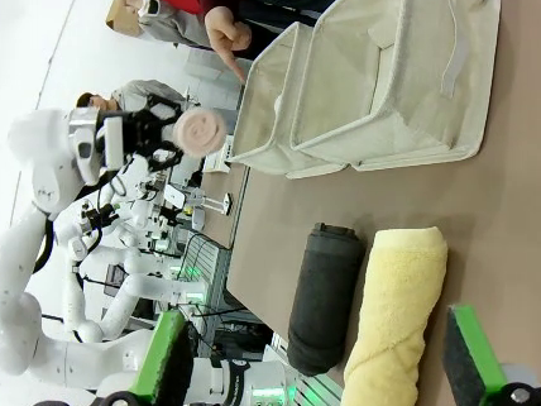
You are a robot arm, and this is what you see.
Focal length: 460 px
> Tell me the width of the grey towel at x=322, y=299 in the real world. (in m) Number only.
0.080
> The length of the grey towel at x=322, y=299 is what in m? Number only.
0.213
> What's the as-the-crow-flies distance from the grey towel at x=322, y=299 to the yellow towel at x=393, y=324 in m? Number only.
0.170
